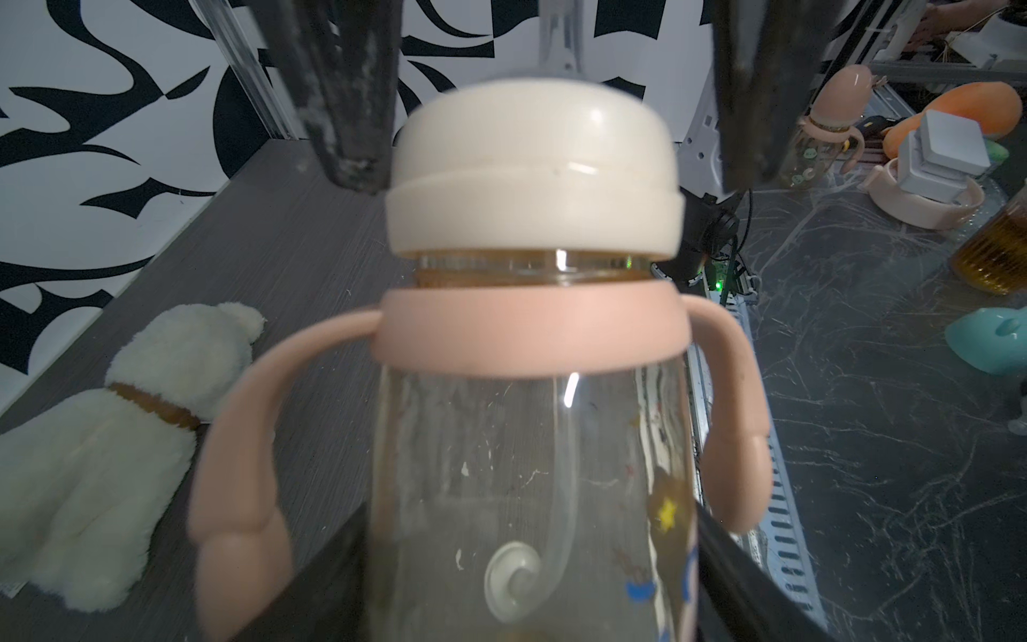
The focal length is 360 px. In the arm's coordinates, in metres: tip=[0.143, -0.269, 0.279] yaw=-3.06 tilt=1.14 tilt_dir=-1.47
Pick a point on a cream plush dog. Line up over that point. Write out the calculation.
Cream plush dog: at (176, 373)
Where the gripper would land: (534, 581)
Gap right in the picture ≈ -0.311 m
Gap up in the picture ≈ 0.135 m
Picture right, in the arm's axes = (cos(yaw), sin(yaw)) = (cos(-3.06), sin(-3.06)) = (-0.997, -0.082)
Picture up, in the arm's axes = (-sin(yaw), cos(yaw)) = (0.082, -0.997)
Move = gap right × picture right + gap up × picture up = -0.311 × (-0.997, -0.082) + 0.135 × (0.082, -0.997) = (0.321, -0.109) m
New position = tip + move = (0.143, -0.269) + (0.321, -0.109) = (0.464, -0.378) m
Length of the move = √(0.321² + (-0.109)²) = 0.339 m
Lined up before the move (within 0.02 m)? 0.339 ≥ 0.02, so no
